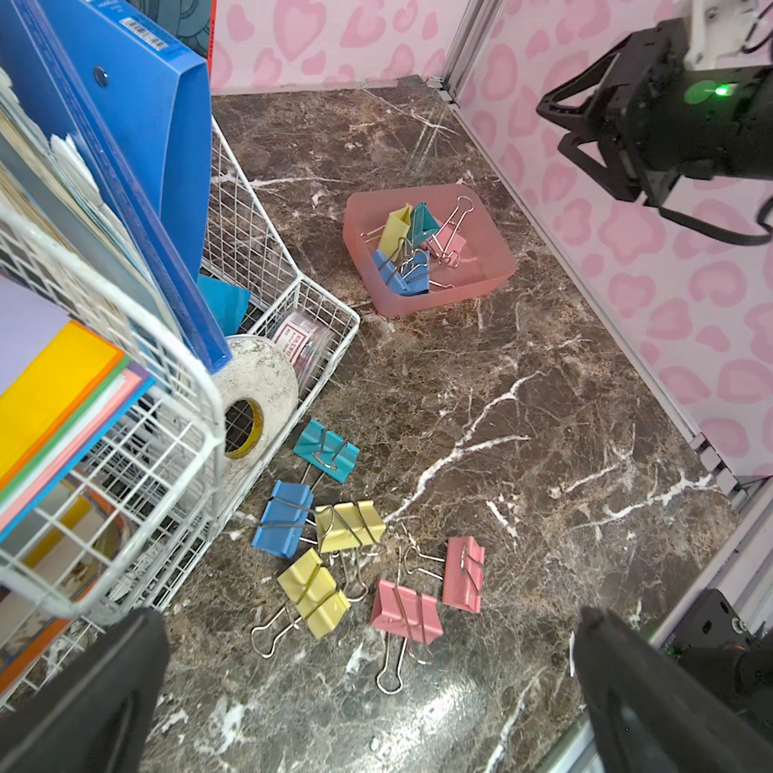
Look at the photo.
| the pink clip at column 405, row 612 left or right of hand | right |
